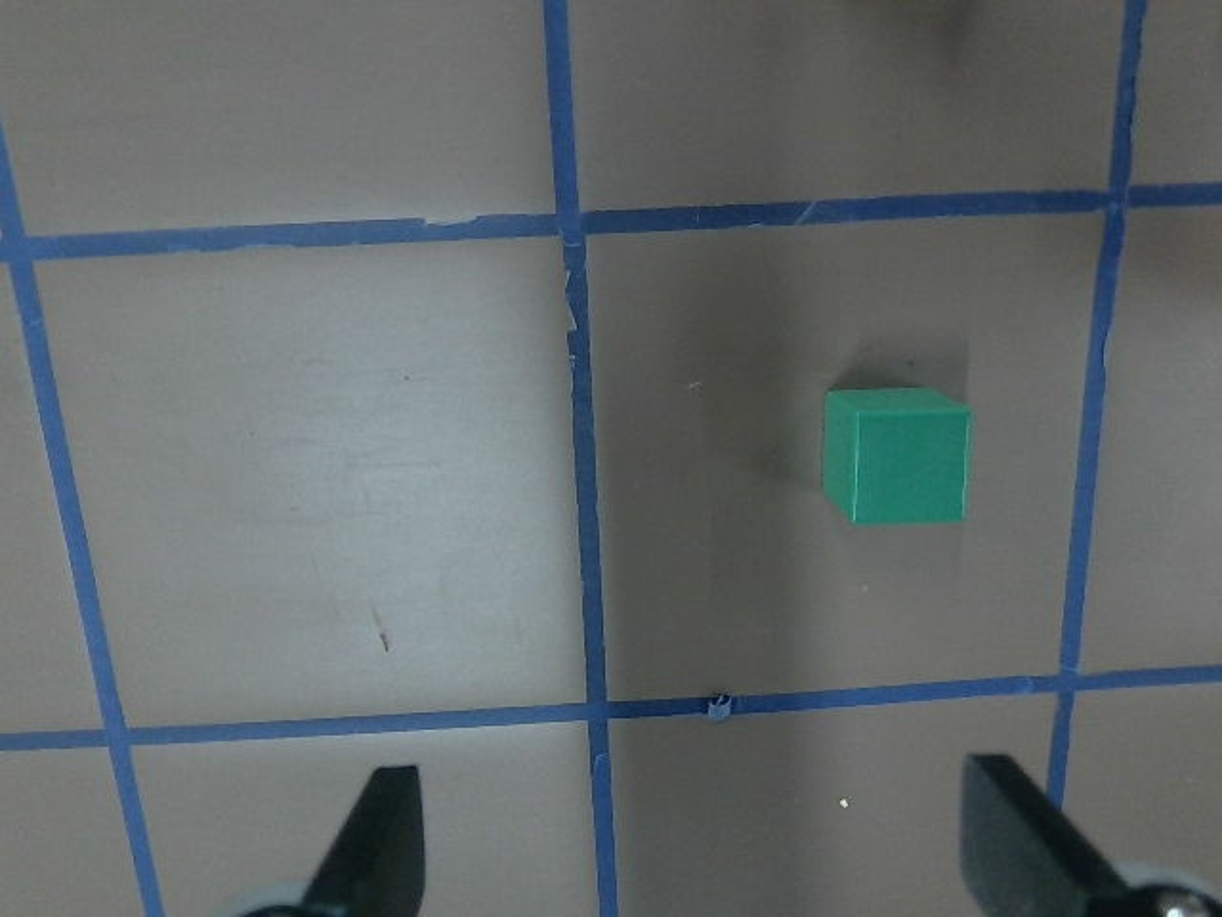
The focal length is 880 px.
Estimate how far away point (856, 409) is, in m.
0.379
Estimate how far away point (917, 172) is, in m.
0.387
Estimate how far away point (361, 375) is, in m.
0.403
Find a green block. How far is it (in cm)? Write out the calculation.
Pixel: (898, 444)
Opposite edges: (823, 455), (969, 455)
Size in the image = 969 - 823 = 146 px
Physical size ≈ 6.3 cm
Depth = focal length × physical size / size in the image = 880 × 6.3 / 146 = 38.0 cm
